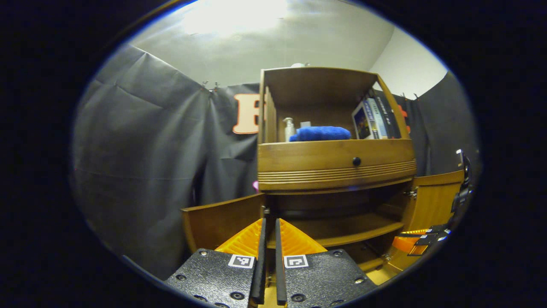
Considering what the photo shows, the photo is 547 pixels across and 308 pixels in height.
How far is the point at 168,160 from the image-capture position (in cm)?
47.3

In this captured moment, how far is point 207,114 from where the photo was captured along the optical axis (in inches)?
31.01

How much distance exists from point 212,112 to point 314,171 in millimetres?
799

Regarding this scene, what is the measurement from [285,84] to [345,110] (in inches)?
16.02

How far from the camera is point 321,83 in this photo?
57.2 cm

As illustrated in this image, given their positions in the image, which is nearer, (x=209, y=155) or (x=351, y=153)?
(x=351, y=153)

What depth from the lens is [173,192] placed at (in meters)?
0.454

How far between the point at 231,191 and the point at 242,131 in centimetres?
41.0

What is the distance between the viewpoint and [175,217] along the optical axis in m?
0.430

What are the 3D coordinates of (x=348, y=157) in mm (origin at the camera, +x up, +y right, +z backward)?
(-7, 207, -332)

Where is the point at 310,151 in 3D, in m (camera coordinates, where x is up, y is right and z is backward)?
(0.011, 0.102, -0.357)

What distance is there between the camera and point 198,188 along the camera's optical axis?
2.007ft

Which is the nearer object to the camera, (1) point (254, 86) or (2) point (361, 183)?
(2) point (361, 183)

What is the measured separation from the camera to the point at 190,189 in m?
0.534

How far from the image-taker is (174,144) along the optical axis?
52.0 cm

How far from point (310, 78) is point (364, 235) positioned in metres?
0.788

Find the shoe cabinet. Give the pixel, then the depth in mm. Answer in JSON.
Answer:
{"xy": [336, 164], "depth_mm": 336}

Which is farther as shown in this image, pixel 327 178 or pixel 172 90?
pixel 172 90
